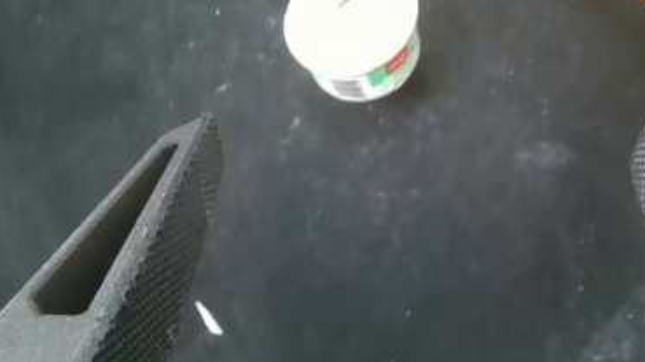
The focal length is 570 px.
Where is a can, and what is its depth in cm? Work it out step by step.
Position in the image: (350, 32)
Edges: (286, 35), (415, 25)
Size in pixels = √((415 - 286)² + (35 - 25)²) = 129 px
True size ≈ 6.4 cm
Depth = focal length × true size / size in pixels = 570 × 6.4 / 129 = 28.3 cm
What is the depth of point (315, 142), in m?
0.298
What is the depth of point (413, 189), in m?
0.280
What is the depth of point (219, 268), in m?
0.287
